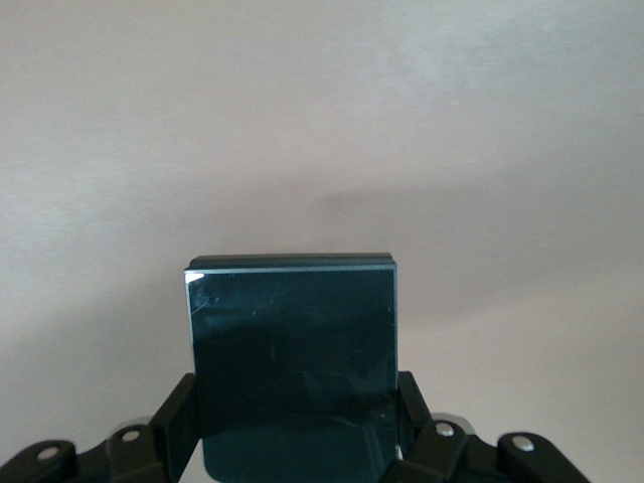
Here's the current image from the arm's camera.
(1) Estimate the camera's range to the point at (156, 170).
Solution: 8.3 in or so.
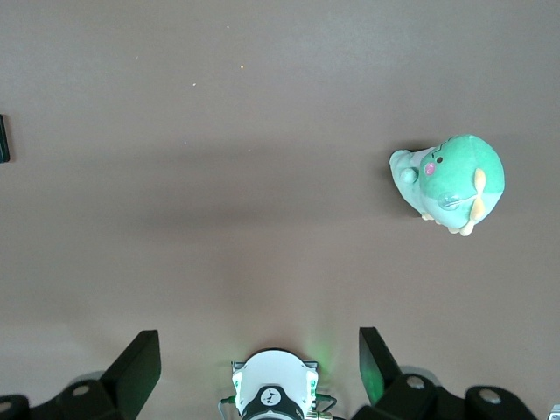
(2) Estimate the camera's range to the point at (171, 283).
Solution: 26.8 in or so.
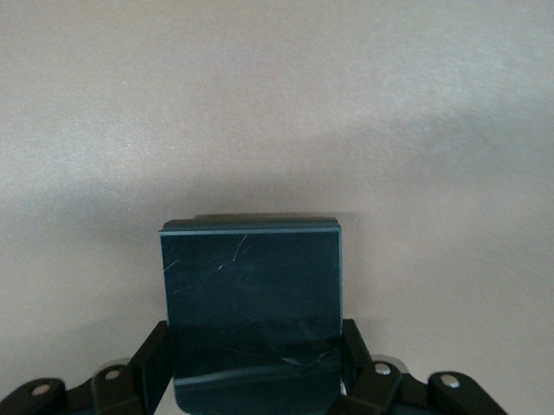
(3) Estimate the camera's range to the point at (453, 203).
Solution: 5.7 in or so.
